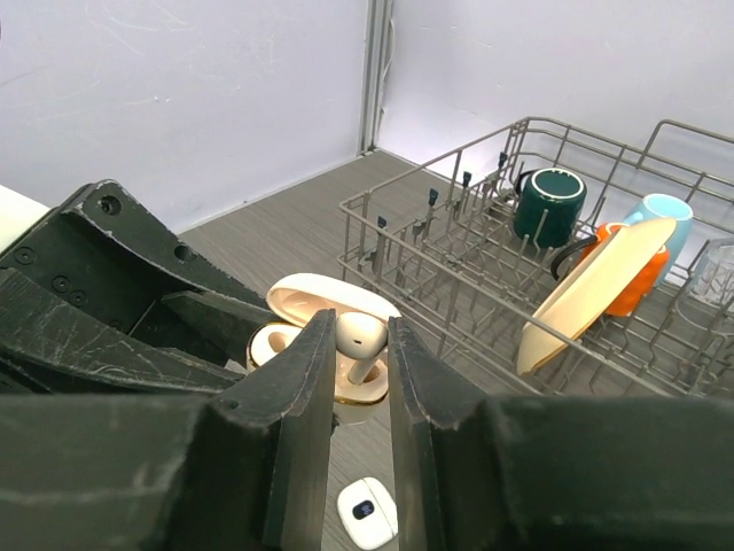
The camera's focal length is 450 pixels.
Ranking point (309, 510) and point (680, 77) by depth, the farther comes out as point (680, 77).
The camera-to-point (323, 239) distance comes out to 68 centimeters.
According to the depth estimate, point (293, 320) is 17 centimeters from the camera.
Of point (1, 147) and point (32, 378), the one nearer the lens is point (32, 378).
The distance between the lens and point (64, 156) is 57 centimeters.
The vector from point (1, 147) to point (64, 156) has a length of 6 centimeters.
